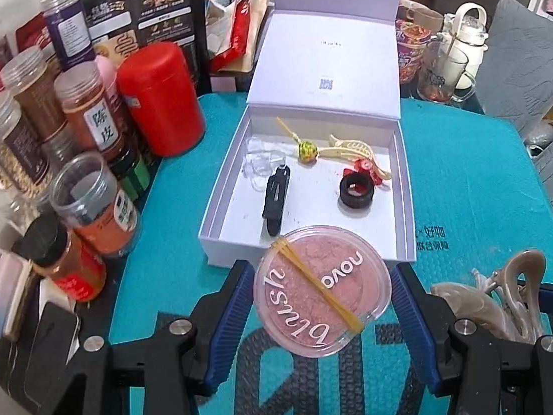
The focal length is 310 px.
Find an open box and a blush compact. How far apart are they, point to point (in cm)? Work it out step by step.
Open box: at (313, 203), depth ≈ 39.0 cm
Blush compact: at (322, 289), depth ≈ 11.2 cm
Difference across the image ≈ 2.0 cm
Depth difference = 39.0 - 11.2 = 27.8 cm
Straight-line distance = √(difference across the image² + depth difference²) = √(2.0² + 27.8²) = 27.9 cm
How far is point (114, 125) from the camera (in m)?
0.311
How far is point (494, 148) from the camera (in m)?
0.476
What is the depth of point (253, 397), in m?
0.242
